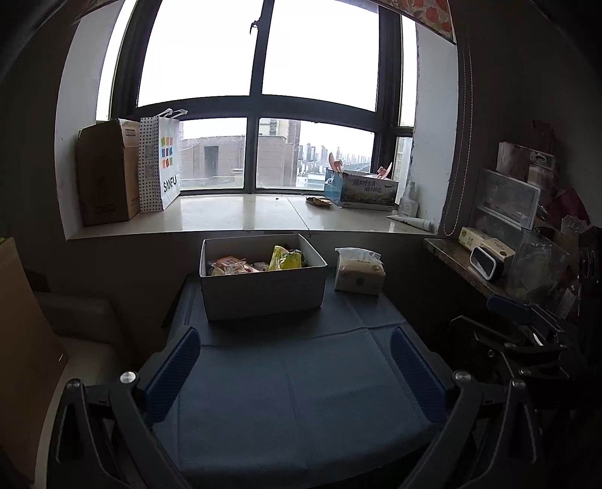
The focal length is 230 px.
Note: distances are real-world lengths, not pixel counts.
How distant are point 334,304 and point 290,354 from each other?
210 mm

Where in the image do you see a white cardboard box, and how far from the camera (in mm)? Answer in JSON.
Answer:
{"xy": [263, 287], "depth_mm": 508}

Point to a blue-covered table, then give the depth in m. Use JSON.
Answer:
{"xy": [285, 395], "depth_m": 0.355}

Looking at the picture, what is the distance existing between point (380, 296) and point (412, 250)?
312 mm

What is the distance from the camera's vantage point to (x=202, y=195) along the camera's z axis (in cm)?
108.0

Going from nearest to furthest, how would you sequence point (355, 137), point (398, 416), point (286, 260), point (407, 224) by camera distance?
point (398, 416), point (286, 260), point (407, 224), point (355, 137)

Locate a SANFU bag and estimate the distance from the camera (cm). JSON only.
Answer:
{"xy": [159, 166], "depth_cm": 74.8}

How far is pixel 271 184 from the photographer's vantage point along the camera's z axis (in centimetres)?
120.2

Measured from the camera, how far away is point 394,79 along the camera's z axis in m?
0.923

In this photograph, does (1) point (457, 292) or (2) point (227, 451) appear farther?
(1) point (457, 292)

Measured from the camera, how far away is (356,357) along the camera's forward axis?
17.42 inches

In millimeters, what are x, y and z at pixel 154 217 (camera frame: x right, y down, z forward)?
(-533, -159, 739)

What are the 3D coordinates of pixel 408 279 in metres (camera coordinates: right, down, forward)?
(0.463, 0.078, 0.884)

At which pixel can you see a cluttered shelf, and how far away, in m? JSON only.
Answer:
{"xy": [489, 264], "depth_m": 0.534}

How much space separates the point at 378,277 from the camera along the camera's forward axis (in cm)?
62.2

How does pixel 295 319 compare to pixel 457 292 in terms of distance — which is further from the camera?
pixel 457 292

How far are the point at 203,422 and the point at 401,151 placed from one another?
1367 millimetres

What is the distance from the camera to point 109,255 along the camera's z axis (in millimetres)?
602

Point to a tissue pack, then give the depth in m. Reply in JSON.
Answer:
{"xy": [359, 271], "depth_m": 0.623}

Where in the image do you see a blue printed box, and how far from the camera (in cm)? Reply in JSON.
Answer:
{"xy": [361, 188], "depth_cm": 100.0}

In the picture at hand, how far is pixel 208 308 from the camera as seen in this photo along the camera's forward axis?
0.487m

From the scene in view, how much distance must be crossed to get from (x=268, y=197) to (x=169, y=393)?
1090 millimetres

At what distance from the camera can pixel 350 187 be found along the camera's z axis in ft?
3.242
